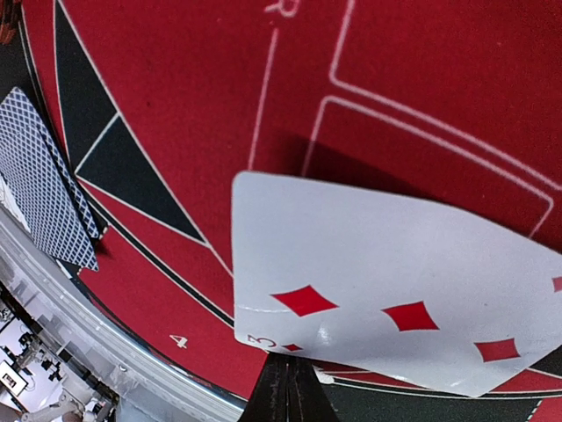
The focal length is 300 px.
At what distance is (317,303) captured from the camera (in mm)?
64

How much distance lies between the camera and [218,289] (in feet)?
0.277

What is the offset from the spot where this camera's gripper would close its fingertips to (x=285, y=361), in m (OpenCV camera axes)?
(0.000, -0.005, -0.008)

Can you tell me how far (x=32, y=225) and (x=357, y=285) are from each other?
0.166 meters

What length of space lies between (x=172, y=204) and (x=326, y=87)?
0.156 feet

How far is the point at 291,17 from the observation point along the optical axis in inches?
1.54

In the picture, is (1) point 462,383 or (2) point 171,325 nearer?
(1) point 462,383

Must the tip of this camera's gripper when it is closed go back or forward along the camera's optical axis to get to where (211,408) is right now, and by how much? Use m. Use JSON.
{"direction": "forward", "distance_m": 0.104}

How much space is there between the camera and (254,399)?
64 mm

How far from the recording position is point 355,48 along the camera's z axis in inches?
1.52

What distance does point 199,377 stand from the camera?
0.480ft

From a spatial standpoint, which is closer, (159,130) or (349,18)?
(349,18)

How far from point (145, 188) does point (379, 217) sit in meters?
0.058

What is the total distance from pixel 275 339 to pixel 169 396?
0.208 meters

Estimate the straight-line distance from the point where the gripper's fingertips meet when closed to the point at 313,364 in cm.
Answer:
0.9

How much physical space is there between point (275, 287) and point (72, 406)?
107.3cm

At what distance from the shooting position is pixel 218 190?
0.208 ft

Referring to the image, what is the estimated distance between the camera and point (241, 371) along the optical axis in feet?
0.379

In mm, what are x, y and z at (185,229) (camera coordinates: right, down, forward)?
(-25, 5, 75)

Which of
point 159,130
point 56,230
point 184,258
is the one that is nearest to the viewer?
point 159,130

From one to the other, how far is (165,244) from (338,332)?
0.176 feet

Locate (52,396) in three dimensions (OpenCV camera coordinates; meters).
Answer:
(-3.055, 2.473, 2.605)

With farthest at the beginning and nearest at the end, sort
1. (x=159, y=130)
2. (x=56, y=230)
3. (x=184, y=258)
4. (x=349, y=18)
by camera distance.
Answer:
(x=56, y=230)
(x=184, y=258)
(x=159, y=130)
(x=349, y=18)

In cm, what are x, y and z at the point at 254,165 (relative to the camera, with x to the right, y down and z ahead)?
(-0.5, -0.8, 5.7)

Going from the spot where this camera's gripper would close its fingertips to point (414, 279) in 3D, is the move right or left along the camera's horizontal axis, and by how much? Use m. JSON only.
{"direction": "right", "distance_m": 0.024}

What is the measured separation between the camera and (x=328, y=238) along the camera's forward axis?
5.3 centimetres

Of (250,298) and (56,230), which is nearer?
(250,298)
